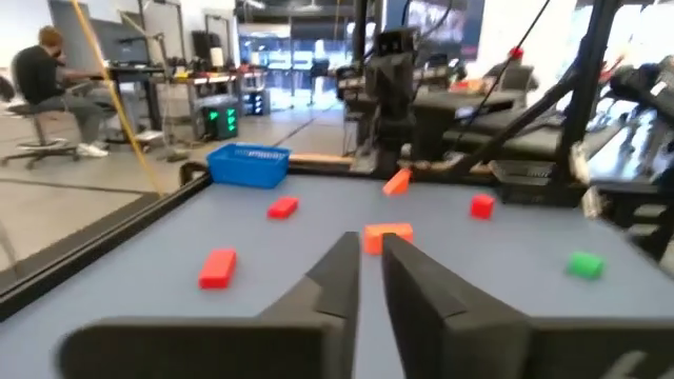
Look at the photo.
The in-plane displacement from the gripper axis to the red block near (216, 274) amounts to 0.151 m left and 0.163 m down.
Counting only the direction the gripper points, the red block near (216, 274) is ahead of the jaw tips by 0.233 m.
